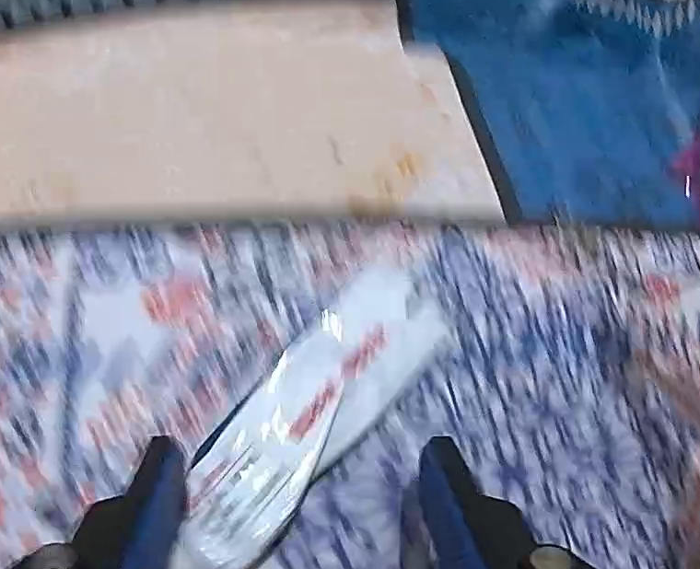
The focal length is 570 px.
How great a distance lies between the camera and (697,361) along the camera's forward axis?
16.2 centimetres

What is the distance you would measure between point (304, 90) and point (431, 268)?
7.9cm

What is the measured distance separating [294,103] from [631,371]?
136mm

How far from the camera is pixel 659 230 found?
19.1 centimetres

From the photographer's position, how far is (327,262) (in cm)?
14.8

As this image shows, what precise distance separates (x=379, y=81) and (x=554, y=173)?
0.07 metres

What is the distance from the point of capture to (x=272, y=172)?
16.0 centimetres

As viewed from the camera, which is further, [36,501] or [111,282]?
[111,282]

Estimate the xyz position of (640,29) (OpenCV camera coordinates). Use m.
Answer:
(0.180, -0.156, 0.289)

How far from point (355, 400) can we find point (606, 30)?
0.897ft

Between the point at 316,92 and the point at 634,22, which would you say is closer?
the point at 316,92

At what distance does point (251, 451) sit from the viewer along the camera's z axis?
0.389 ft

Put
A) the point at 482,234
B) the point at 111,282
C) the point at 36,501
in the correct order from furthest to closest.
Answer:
the point at 482,234
the point at 111,282
the point at 36,501

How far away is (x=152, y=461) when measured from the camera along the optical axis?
3.97 inches

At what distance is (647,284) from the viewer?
0.570 feet

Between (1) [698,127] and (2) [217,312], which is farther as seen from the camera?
(1) [698,127]

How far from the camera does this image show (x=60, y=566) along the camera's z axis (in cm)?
6.8

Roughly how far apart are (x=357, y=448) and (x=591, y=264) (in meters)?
0.10

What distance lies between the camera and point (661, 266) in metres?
0.18

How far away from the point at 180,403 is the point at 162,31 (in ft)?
0.58

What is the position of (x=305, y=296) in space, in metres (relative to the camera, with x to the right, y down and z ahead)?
(-0.011, 0.003, 0.141)

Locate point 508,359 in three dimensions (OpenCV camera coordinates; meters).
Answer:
(0.042, 0.020, 0.146)

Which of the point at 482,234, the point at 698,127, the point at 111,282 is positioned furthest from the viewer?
the point at 698,127
